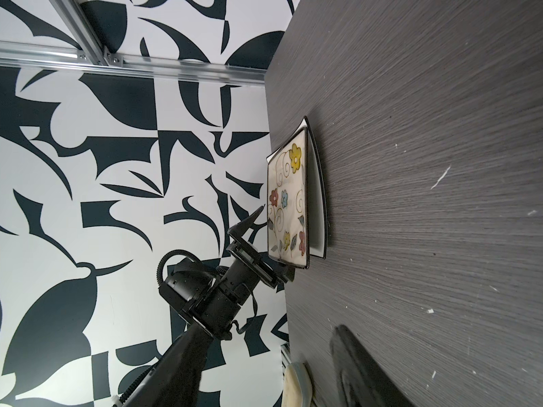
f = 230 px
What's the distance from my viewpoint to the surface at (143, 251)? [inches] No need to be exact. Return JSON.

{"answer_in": 22}

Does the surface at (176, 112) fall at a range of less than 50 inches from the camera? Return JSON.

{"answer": true}

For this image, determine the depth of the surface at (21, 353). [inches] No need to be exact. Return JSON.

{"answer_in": 19}

